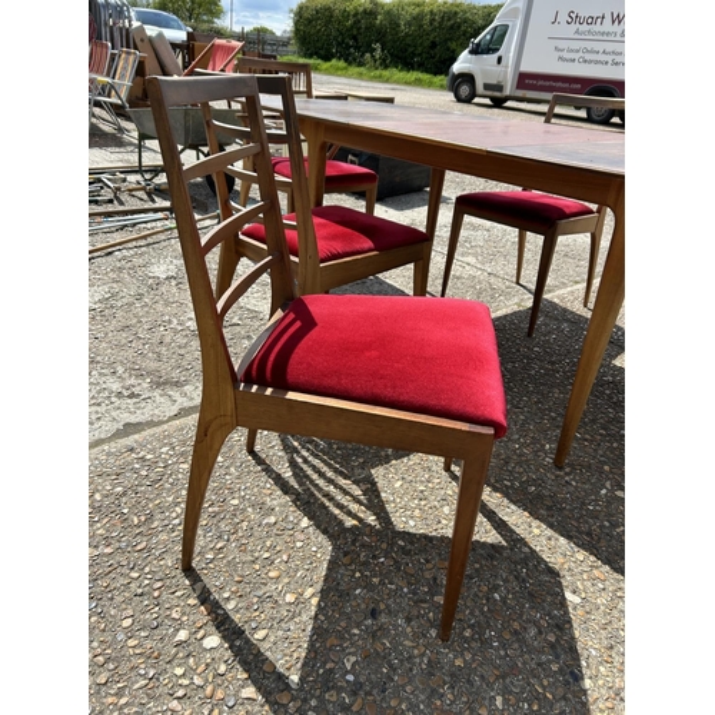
Estimate the camera's range to the tapered chair leg seen at x=464, y=529. [feet] No need to be exact. Number only.
Answer:
5
Planning a pinch grasp: is the table leg seen at x=597, y=333 narrower than the 0.08 feet finger gap?
Answer:
nope
How long is the wooden dining chair seen at x=323, y=341 in reality? [feet] No need to be exact. Number only.
Answer:
3
is the tapered chair leg seen at x=464, y=529 thinner than 0.2 feet across
Answer:
yep
The table leg seen at x=597, y=333 or the tapered chair leg seen at x=464, y=529: which one's larger?
Answer:
table leg
